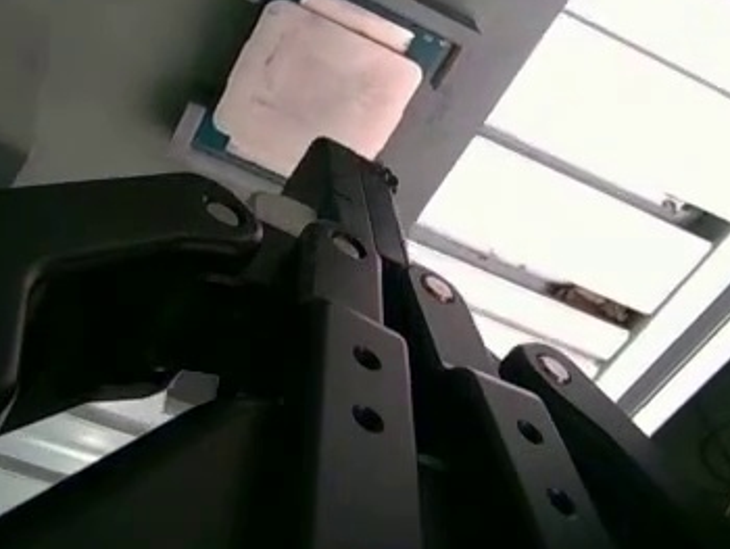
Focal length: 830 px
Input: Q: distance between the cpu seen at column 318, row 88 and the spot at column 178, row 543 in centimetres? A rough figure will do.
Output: 15
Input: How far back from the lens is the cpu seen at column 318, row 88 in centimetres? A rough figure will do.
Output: 20
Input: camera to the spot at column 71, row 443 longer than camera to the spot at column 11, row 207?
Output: Yep
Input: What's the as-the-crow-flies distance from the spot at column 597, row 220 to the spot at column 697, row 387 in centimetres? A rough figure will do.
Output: 8
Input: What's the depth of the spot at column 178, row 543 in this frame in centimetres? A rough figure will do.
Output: 7
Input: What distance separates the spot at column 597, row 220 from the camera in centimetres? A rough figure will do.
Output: 26
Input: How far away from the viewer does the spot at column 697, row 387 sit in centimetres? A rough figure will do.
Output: 30
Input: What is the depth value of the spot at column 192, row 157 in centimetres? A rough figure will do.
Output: 21
